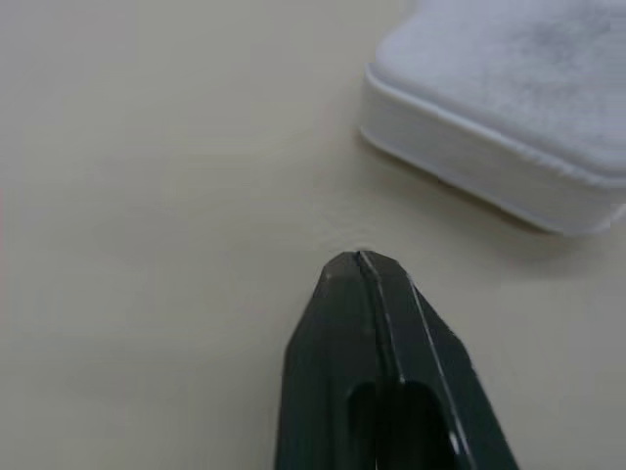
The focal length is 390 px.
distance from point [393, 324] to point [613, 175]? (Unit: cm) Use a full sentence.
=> Point [393, 324] and point [613, 175] are 7 centimeters apart.
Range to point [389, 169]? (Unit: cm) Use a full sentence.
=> Point [389, 169] lies at roughly 12 centimeters from the camera.
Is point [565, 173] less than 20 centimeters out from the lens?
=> yes
